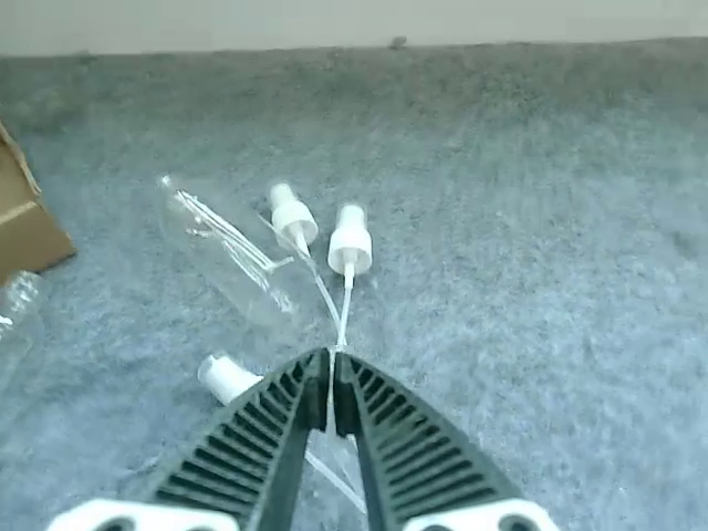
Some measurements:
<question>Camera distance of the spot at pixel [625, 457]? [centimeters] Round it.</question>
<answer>20</answer>
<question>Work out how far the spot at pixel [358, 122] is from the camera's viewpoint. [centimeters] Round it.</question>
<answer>35</answer>
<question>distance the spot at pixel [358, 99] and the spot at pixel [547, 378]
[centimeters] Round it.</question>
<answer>24</answer>
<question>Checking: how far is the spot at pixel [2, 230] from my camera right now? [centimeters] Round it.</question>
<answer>25</answer>
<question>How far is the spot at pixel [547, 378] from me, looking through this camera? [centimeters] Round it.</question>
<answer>22</answer>
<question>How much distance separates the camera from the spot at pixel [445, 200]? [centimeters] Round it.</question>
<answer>30</answer>
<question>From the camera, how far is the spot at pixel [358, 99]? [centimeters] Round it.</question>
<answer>36</answer>
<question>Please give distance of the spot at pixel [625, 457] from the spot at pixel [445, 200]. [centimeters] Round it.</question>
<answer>16</answer>
